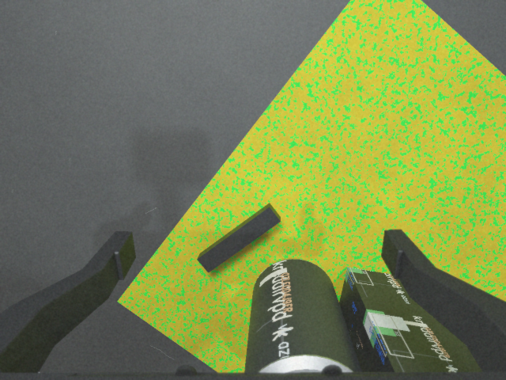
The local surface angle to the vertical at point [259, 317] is 0°.
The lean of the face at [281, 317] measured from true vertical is 0°.
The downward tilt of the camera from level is 76°.
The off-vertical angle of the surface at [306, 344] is 0°.
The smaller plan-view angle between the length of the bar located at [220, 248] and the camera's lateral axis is 38°.
